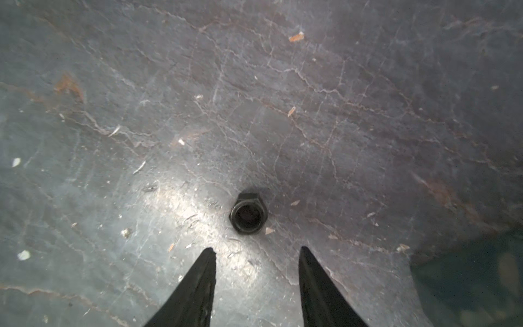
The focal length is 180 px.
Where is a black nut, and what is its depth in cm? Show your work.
Pixel: (248, 217)
Edge pixels: (233, 206), (265, 221)
Span in the image = √((265 - 233)² + (221 - 206)²) = 35 px
Actual span ≈ 2.0 cm
Depth = focal length · actual span / span in the image = 180 · 2.0 / 35 = 10.3 cm
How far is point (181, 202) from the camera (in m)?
0.118
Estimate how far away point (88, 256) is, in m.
0.123
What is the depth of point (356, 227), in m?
0.119
